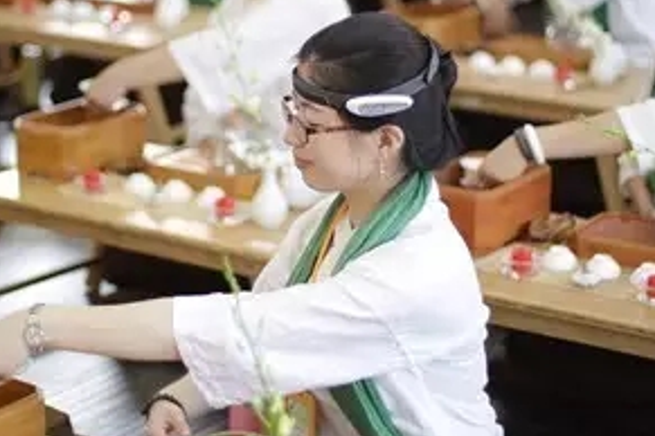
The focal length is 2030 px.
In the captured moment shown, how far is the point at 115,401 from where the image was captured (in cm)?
468

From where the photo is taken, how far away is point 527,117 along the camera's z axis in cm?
535

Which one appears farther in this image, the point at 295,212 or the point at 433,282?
the point at 295,212

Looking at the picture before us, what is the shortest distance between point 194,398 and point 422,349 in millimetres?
357

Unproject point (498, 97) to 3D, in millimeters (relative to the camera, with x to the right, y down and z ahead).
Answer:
(451, -317, 5335)

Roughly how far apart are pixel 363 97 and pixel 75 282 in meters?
2.88

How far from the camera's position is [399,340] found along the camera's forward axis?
2.75 m

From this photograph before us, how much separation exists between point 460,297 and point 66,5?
12.3ft

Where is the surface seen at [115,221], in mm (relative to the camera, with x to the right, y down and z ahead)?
(-461, 7, 4408)

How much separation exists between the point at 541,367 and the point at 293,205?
75 centimetres

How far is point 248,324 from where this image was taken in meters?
2.71

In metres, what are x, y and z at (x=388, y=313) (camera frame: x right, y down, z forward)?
(0.08, 0.13, 2.73)

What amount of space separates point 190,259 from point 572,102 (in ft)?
4.48

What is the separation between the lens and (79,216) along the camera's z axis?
446cm

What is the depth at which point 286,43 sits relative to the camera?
499 cm

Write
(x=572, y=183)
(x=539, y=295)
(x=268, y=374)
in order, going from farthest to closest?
(x=572, y=183) → (x=539, y=295) → (x=268, y=374)

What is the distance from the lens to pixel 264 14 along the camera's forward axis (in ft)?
16.3

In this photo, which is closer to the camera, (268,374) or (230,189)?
(268,374)

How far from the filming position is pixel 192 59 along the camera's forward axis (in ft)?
16.7

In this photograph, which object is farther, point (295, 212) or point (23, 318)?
point (295, 212)

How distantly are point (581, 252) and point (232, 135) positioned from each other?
102 centimetres

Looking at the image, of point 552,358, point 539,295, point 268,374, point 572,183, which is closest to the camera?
point 268,374

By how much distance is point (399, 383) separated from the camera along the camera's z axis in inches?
110
